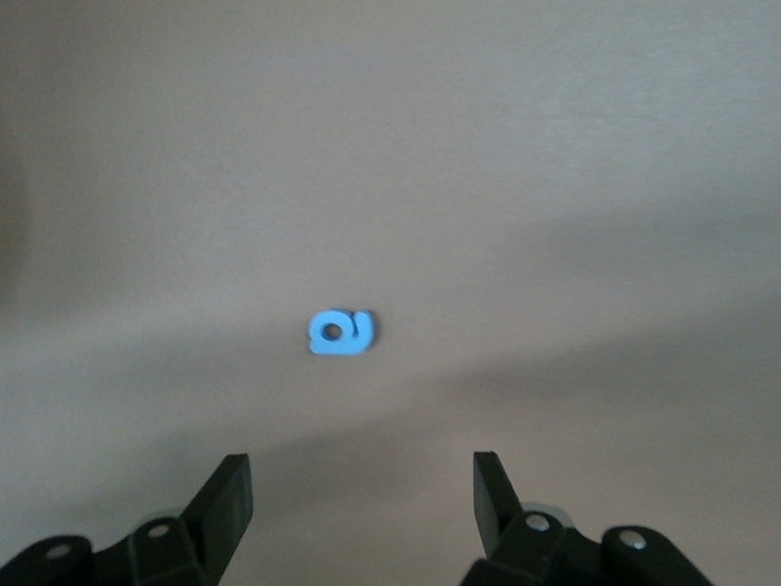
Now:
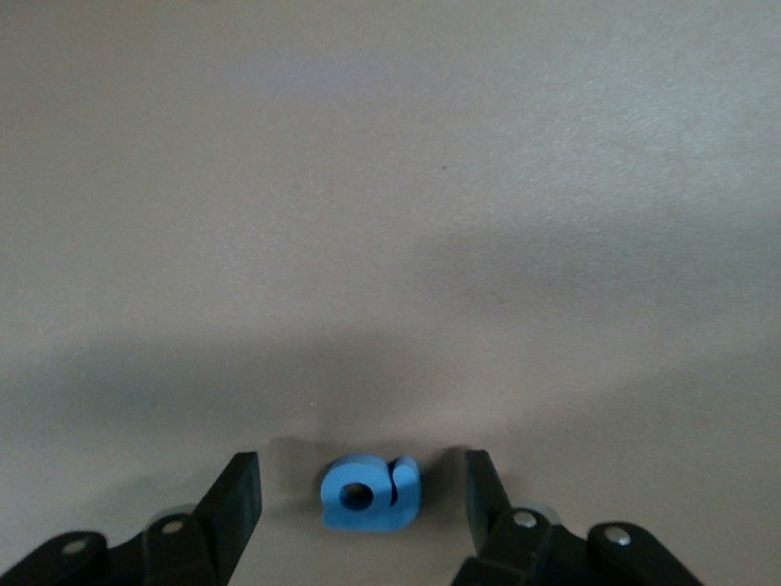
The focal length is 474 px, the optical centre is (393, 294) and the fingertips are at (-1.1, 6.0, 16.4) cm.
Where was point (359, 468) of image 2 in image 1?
[333, 313]
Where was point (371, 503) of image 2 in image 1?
[340, 336]
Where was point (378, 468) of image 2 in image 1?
[346, 315]
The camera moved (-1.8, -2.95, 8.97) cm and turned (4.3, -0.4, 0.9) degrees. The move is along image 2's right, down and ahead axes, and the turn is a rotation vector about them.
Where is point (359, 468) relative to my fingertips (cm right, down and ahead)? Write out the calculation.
Match in image 1: (333, 313)
Lens distortion: small
With the camera's turn undone = (333, 313) rotated by (-4.3, 0.4, -0.9) degrees = (337, 350)
Shift in y = 350 - 468 = -118 px
Pixels from centre = 350 - 294 = 56 px
Depth = (focal length · move down - pixels from centre · move ahead) / shift = (474 · (-2.95) - 56 · 8.97) / (-118) = (-1398.3 - 502.32) / (-118) = -1900.62 / (-118) = 16.1 cm
Right of the camera = (x - centre x) · depth / focal length = (359 - 393) · 16.1 / 474 = -1.2 cm
Down from the camera = (y - centre y) · depth / focal length = (468 - 294) · 16.1 / 474 = 5.9 cm
From the fingertips = (right, down, depth) - fingertips = (-1.2, 5.9, 16.1) - (-1.1, 6.0, 16.4) = (-0.1, -0.1, -0.3) cm
Is that point where the fingertips would close? yes
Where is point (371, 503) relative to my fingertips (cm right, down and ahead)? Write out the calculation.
Match in image 1: (340, 336)
Lens distortion: small
With the camera's turn undone = (340, 336) rotated by (-4.3, 0.4, -0.9) degrees = (344, 373)
Shift in y = 373 - 503 = -130 px
Pixels from centre = 373 - 294 = 79 px
Depth = (focal length · move down - pixels from centre · move ahead) / shift = (474 · (-2.95) - 79 · 8.97) / (-130) = (-1398.3 - 708.63) / (-130) = -2106.93 / (-130) = 16.2 cm
Right of the camera = (x - centre x) · depth / focal length = (371 - 393) · 16.2 / 474 = -0.8 cm
Down from the camera = (y - centre y) · depth / focal length = (503 - 294) · 16.2 / 474 = 7.1 cm
From the fingertips = (right, down, depth) - fingertips = (-0.8, 7.1, 16.2) - (-1.1, 6.0, 16.4) = (0.3, 1.1, -0.2) cm
Is that point where the fingertips would close? maybe
